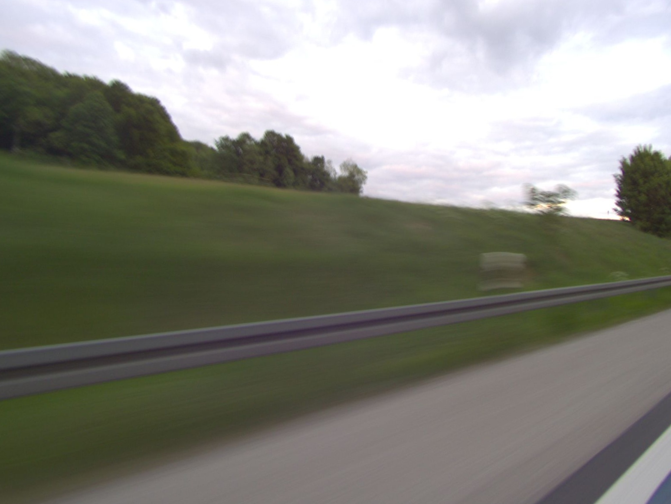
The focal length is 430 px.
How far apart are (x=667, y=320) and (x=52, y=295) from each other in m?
11.3

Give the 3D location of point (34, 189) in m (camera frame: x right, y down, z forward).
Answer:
(-5.26, -1.05, 7.66)

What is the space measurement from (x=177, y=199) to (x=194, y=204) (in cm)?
57

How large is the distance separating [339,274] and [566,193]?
48.3 ft

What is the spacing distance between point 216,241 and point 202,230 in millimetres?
365

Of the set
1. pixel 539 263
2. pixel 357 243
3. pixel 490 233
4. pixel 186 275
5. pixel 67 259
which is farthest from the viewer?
pixel 490 233

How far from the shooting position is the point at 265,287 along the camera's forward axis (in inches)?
305

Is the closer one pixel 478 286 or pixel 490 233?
pixel 478 286

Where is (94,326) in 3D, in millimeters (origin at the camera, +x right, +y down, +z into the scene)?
(-2976, 879, 5402)

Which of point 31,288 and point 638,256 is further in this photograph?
point 638,256

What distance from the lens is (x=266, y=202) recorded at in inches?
448

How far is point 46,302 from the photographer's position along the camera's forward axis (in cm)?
566

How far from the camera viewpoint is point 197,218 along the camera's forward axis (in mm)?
8606

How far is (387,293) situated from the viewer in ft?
29.7

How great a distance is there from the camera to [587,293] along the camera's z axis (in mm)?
8870

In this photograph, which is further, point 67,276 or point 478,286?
point 478,286

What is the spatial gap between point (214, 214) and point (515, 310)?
6220 mm

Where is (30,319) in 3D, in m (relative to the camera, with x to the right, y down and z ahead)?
(-3.79, 0.80, 5.45)

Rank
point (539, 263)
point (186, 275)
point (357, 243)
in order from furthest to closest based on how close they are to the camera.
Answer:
point (539, 263) → point (357, 243) → point (186, 275)

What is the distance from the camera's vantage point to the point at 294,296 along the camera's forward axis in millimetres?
7844

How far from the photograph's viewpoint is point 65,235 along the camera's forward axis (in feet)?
21.8

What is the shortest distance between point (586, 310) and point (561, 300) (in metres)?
1.88

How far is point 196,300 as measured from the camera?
6769 millimetres
